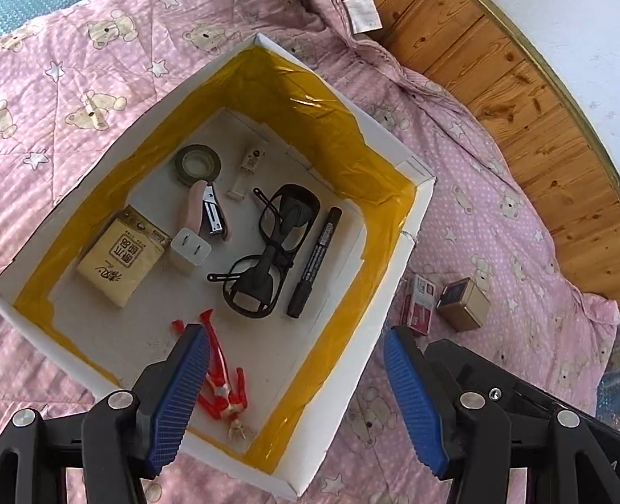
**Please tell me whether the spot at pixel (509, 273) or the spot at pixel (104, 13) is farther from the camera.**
The spot at pixel (509, 273)

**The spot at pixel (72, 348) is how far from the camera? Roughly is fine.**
220mm

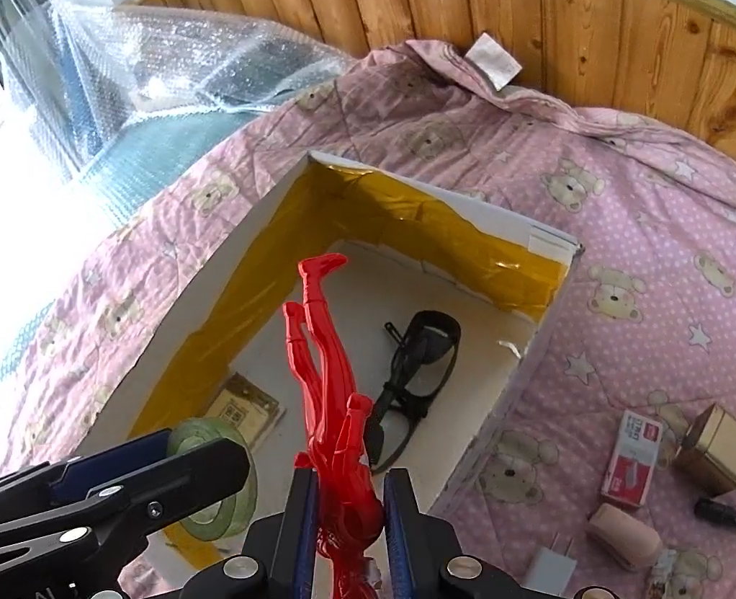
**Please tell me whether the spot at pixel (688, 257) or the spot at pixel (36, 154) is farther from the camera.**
The spot at pixel (36, 154)

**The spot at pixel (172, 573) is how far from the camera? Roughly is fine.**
202mm

